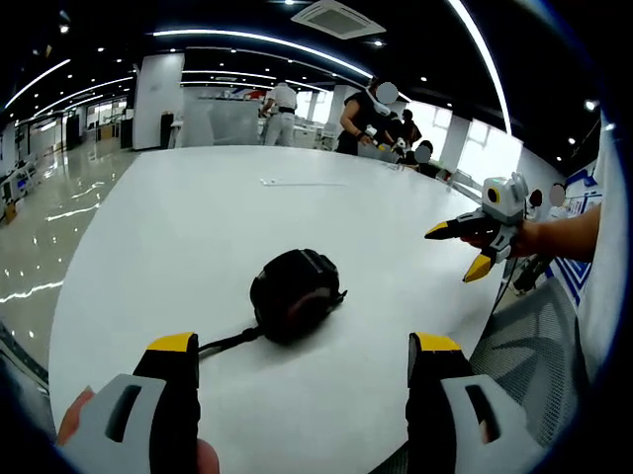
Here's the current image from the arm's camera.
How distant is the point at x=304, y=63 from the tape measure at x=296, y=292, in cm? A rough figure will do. I'd say 548cm.
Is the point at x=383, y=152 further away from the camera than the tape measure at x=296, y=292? yes
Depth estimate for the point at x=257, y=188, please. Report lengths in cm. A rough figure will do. The depth is 52cm.
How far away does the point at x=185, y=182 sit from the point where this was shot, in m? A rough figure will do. I'd say 0.47m.
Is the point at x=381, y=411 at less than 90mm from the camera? no
